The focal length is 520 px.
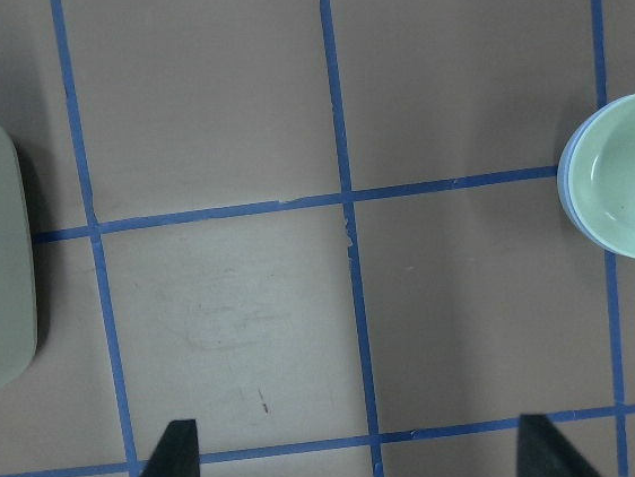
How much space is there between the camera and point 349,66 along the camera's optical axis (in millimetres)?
478

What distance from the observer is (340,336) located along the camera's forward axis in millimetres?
505

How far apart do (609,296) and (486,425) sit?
17.1 centimetres

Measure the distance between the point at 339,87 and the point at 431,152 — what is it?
0.10 meters

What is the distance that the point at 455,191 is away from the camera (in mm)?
490

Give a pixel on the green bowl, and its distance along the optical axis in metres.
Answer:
(629, 171), 0.485 metres

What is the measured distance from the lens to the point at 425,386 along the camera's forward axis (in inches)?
20.08

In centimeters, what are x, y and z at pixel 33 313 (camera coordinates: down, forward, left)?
(7.0, 48.3, 26.4)

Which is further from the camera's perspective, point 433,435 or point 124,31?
point 433,435

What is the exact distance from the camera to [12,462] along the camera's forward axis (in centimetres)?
51.9

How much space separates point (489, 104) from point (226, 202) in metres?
0.26

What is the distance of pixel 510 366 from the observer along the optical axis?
508 mm

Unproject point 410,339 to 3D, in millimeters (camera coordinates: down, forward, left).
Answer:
(98, 505, -90)

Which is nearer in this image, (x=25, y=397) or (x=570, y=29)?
(x=570, y=29)

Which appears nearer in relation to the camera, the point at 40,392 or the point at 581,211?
the point at 581,211

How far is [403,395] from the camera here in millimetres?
511

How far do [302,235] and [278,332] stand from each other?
0.318 feet

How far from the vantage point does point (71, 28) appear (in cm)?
47.5
